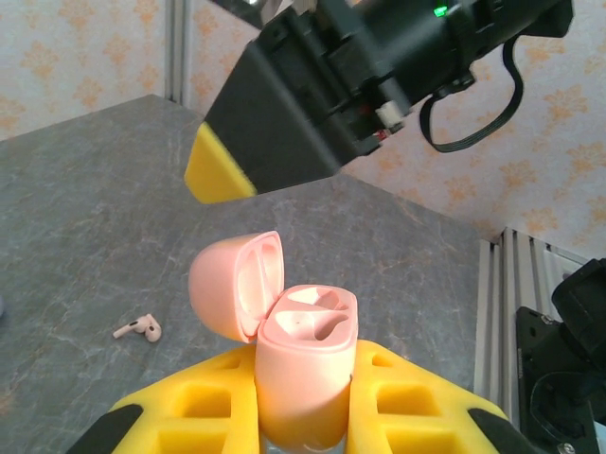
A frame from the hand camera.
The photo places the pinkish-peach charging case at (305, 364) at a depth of 6.7 cm.
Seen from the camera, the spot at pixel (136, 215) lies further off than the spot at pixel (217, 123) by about 33.5 cm.
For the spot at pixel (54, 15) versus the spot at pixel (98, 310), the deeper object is the spot at pixel (54, 15).
